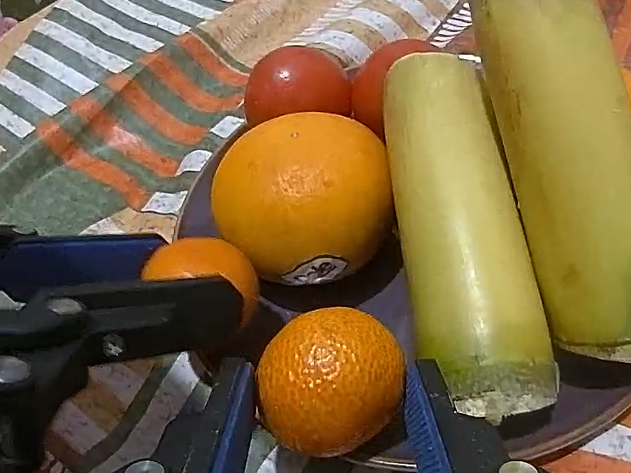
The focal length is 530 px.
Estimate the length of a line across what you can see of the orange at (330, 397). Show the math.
Real span ≈ 3.4 cm
Edges: (330, 308), (330, 455)
Span in pixels = 455 - 308 = 147 px
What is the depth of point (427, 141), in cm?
14.5
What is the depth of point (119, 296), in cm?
10.8
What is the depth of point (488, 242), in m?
0.129
